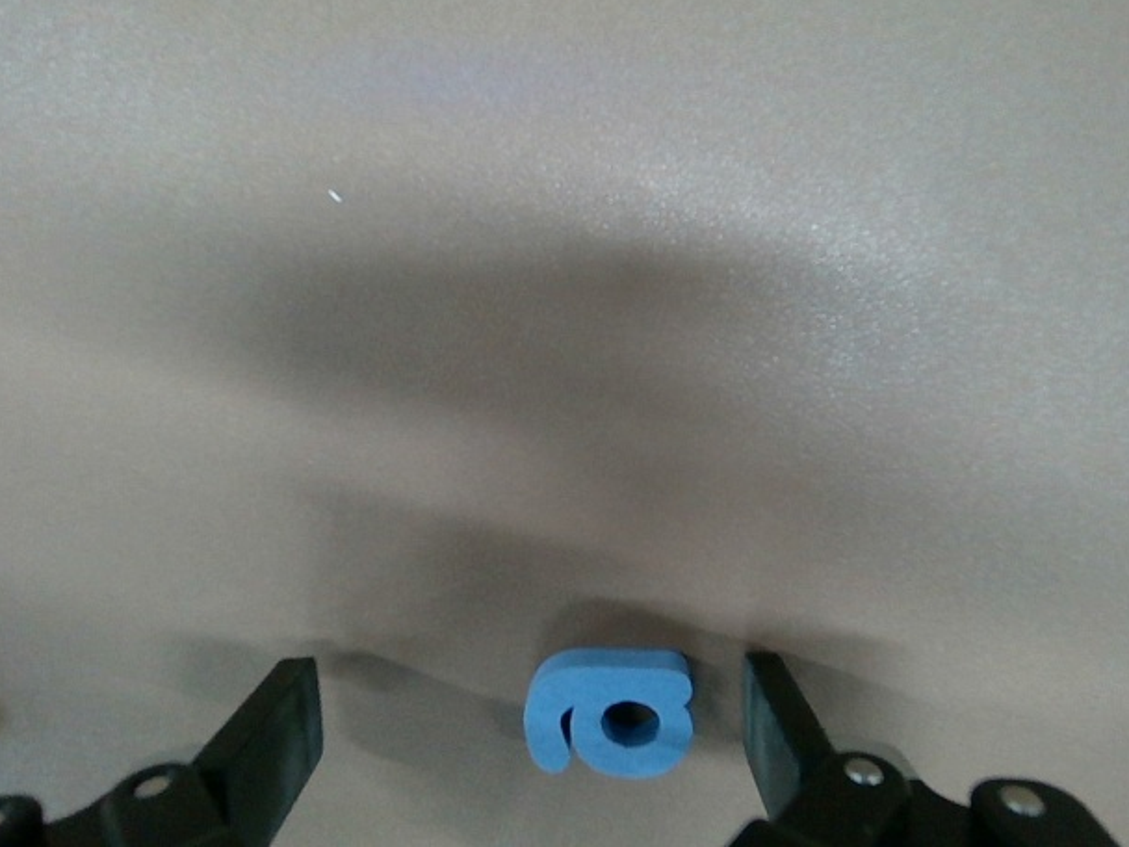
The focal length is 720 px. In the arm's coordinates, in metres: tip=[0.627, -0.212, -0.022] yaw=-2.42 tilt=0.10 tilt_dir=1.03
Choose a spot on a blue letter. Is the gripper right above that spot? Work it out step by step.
Blue letter: pixel (609, 712)
Going straight down, the gripper lands at: (532, 665)
Error right in the image ≈ 0.019 m
Error up in the image ≈ -0.002 m
Image right, in the arm's axes = (cos(yaw), sin(yaw)) = (cos(-2.42), sin(-2.42)) = (-0.751, -0.661)
Image up, in the arm's axes = (-sin(yaw), cos(yaw)) = (0.661, -0.751)
Move = error right * image right + error up * image up = 0.019 * (-0.751, -0.661) + (-0.002) * (0.661, -0.751) = (-0.016, -0.011) m
Target = tip + move = (0.627, -0.212) + (-0.016, -0.011) = (0.611, -0.223) m
Length of the move = sqrt((-0.016)^2 + (-0.011)^2) = 0.019 m
Lined up (within 0.02 m)? 0.019 < 0.02, so yes
